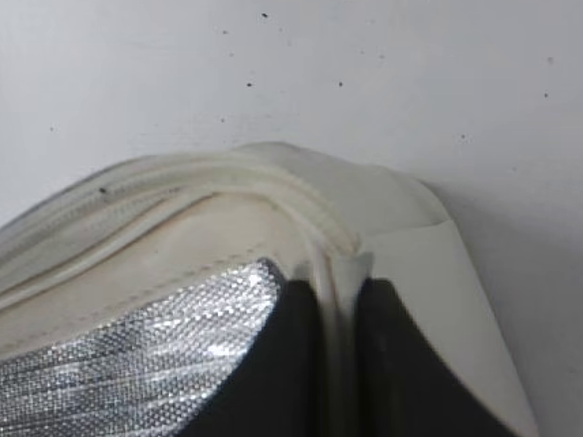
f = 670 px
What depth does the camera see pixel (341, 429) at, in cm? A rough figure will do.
10 cm from the camera.
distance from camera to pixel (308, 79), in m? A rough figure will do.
Somewhere near 0.26 m.
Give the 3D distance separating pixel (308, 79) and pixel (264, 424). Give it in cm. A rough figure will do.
roughly 20 cm
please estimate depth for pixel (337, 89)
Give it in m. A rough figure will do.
That's 0.26 m.
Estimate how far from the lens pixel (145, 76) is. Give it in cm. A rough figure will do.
Roughly 29 cm.
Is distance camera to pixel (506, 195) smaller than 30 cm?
yes
